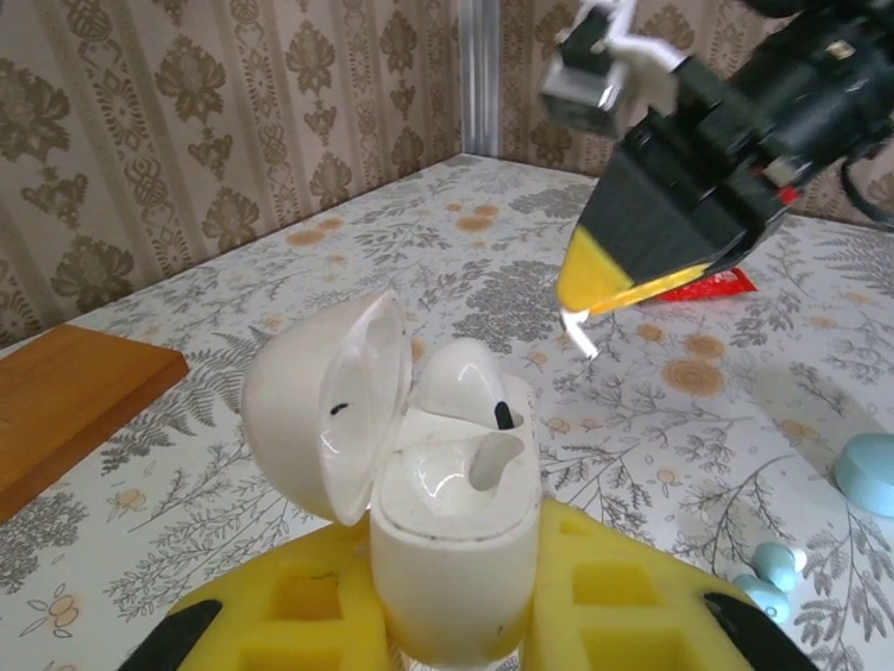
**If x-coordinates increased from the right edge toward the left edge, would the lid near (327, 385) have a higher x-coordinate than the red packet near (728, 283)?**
Yes.

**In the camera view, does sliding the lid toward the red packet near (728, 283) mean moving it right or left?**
Right.

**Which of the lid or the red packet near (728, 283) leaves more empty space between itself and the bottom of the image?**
The red packet.

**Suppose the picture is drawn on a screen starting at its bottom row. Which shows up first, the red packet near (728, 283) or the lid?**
The lid.

